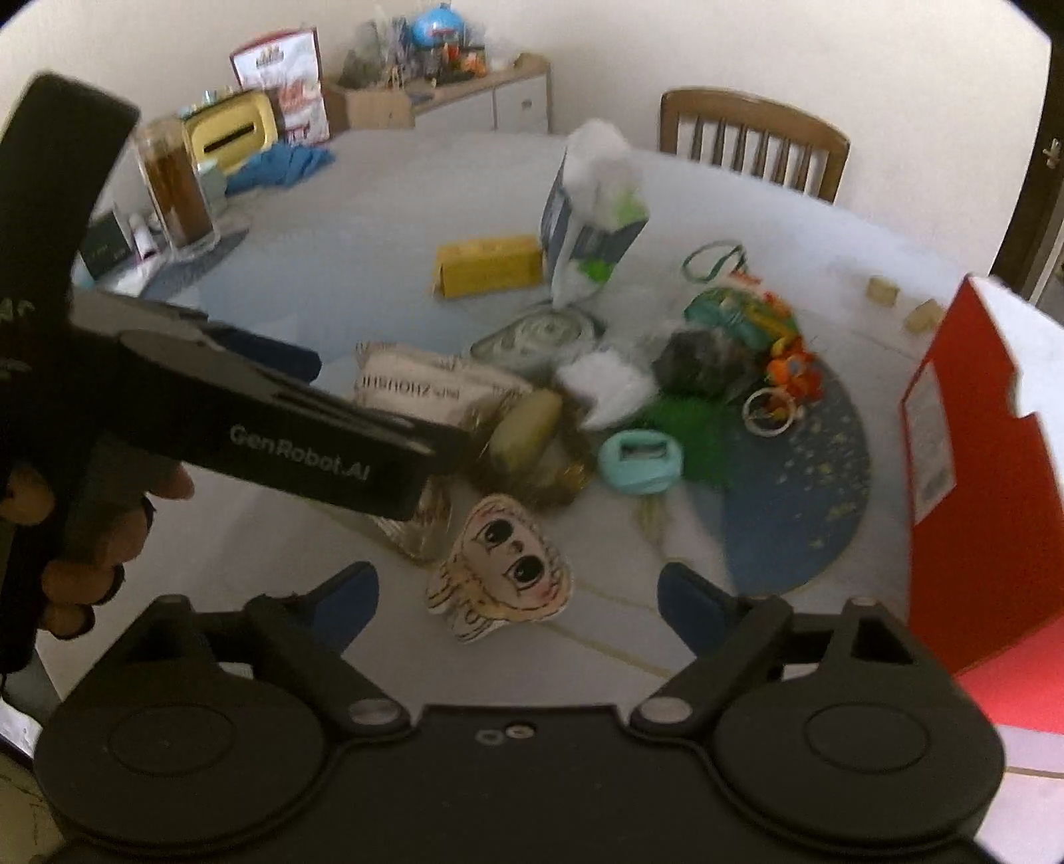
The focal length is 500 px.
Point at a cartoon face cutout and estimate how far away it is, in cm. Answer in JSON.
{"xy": [504, 574], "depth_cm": 18.3}
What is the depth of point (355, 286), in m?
0.37
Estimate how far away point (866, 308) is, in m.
0.34
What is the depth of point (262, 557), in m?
0.23
